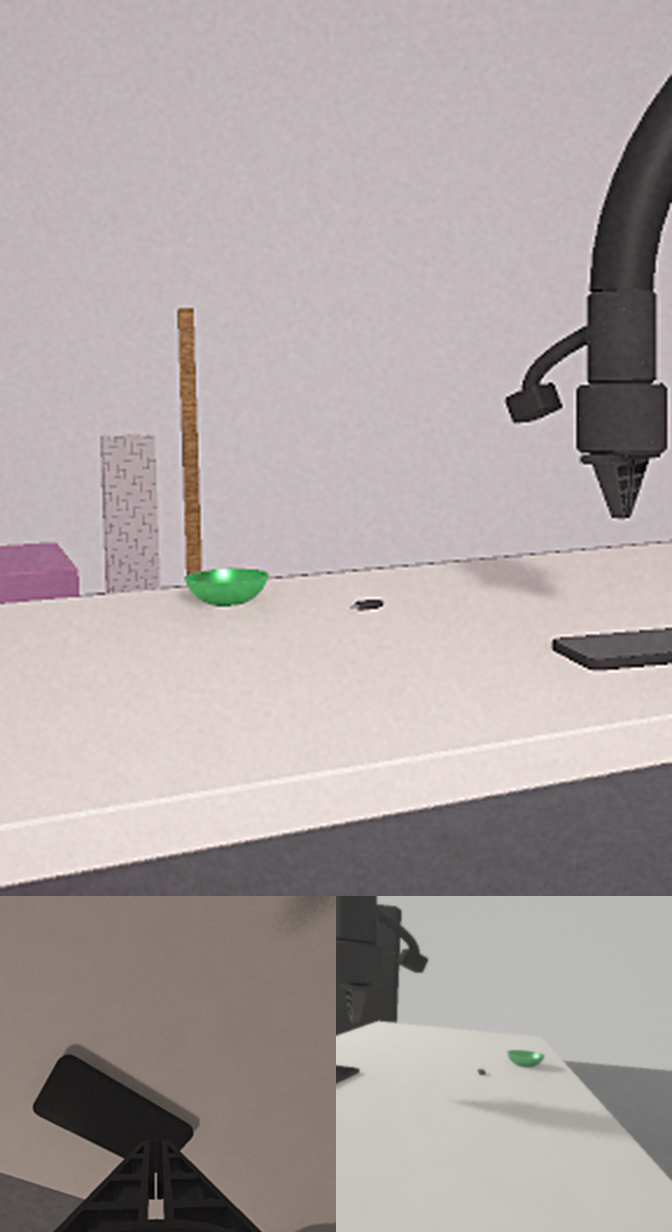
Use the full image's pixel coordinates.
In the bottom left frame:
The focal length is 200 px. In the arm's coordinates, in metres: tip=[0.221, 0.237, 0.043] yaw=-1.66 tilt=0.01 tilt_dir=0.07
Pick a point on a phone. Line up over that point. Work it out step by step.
Phone: pixel (105, 1110)
Going straight down, the gripper lands at: (155, 1074)
Error right in the image ≈ -0.045 m
Error up in the image ≈ -0.031 m
Image right, in the arm's axes = (cos(yaw), sin(yaw)) = (cos(-1.66), sin(-1.66)) = (-0.089, -0.996)
Image up, in the arm's axes = (-sin(yaw), cos(yaw)) = (0.996, -0.089)
Move = error right × image right + error up × image up = -0.045 × (-0.089, -0.996) + (-0.031) × (0.996, -0.089) = (-0.027, 0.048) m
Target = tip + move = (0.221, 0.237) + (-0.027, 0.048) = (0.194, 0.285) m
Length of the move = √((-0.027)² + 0.048²) = 0.055 m
Lined up already (within 0.02 m)? 0.055 ≥ 0.02, so no
